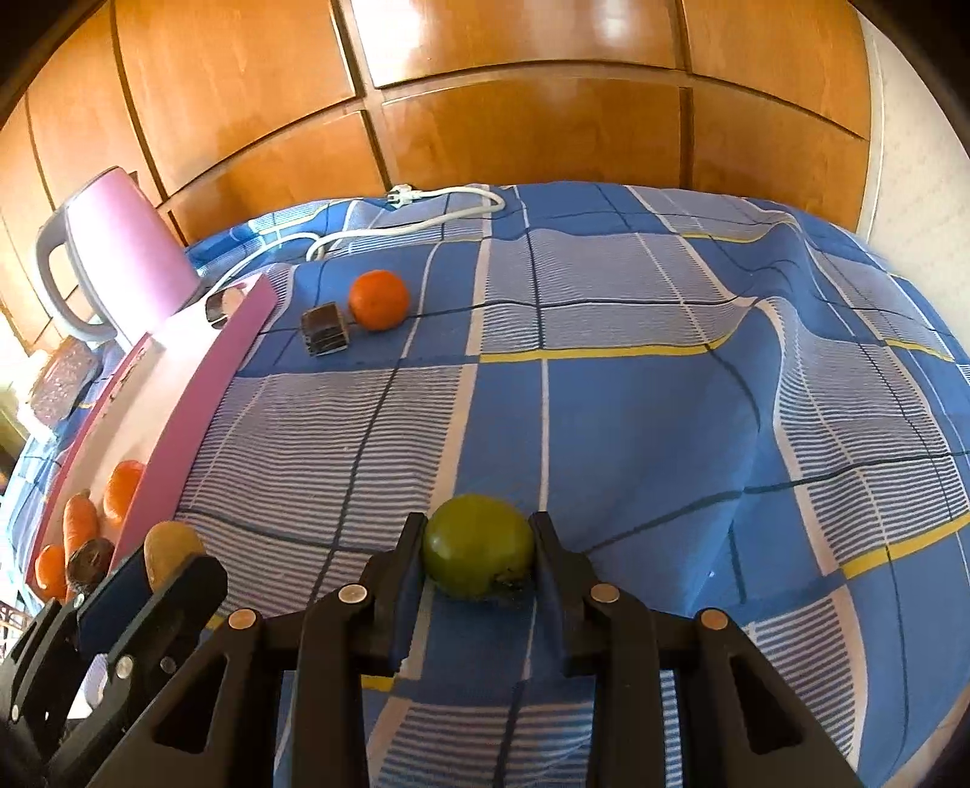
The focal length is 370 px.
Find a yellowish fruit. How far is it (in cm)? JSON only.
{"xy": [170, 543], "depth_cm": 8.2}
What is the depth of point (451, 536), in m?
0.100
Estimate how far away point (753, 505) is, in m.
0.110
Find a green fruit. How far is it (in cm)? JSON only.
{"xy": [476, 551], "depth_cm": 9.7}
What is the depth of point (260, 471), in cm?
16.5
